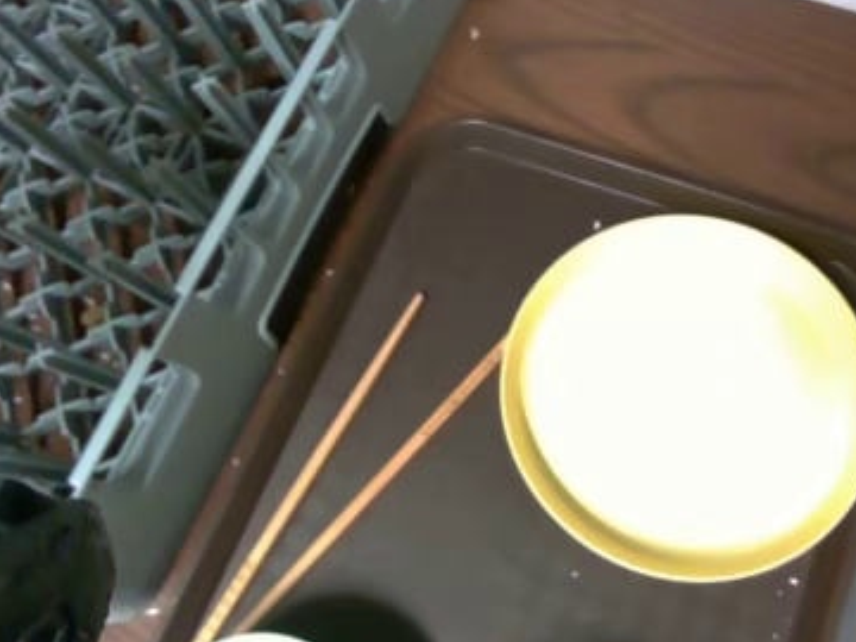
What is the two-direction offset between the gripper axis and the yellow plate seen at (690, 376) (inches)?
right: 4.2 in, down: 5.5 in
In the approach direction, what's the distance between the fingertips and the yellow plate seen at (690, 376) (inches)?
approximately 10.9 in
